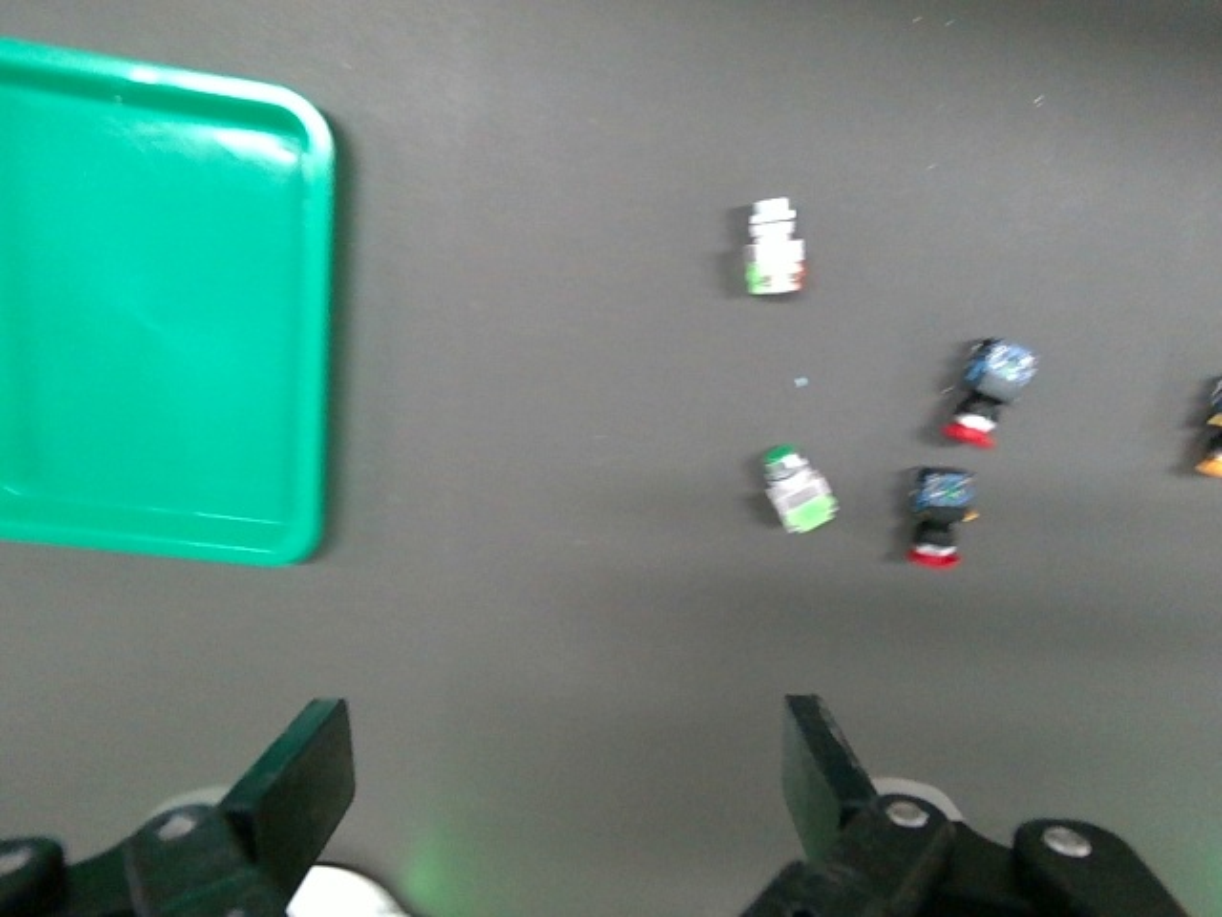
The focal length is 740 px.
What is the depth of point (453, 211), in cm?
51.8
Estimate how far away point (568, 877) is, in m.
0.674
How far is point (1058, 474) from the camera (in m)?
0.592
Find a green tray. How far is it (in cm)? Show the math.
Pixel: (167, 191)
Edges: (153, 553), (168, 68)
Span in pixels = √((168 − 153)² + (553 − 68)²) = 485 px
Actual span ≈ 33.3 cm
Depth = focal length × actual span / span in pixels = 740 × 33.3 / 485 = 50.8 cm
